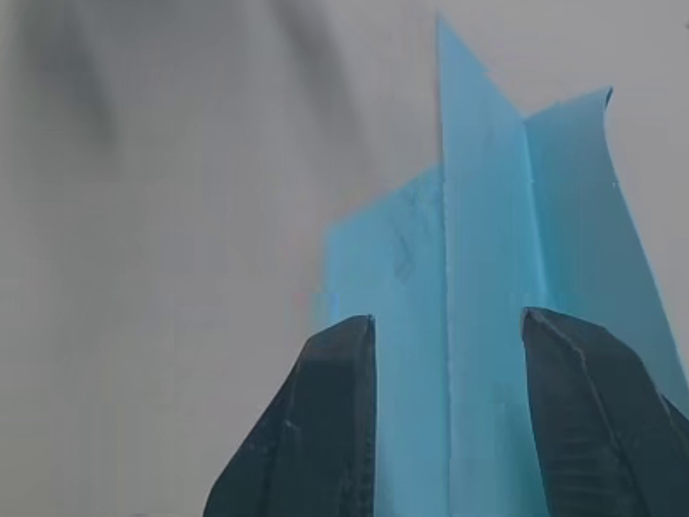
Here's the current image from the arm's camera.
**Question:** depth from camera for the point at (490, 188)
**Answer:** 5.7 in

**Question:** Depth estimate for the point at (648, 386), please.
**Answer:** 2.7 in

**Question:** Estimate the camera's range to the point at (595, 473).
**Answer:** 2.7 in

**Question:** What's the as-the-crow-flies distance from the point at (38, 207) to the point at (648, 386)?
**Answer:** 4.9 in

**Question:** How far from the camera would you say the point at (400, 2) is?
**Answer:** 8.0 in

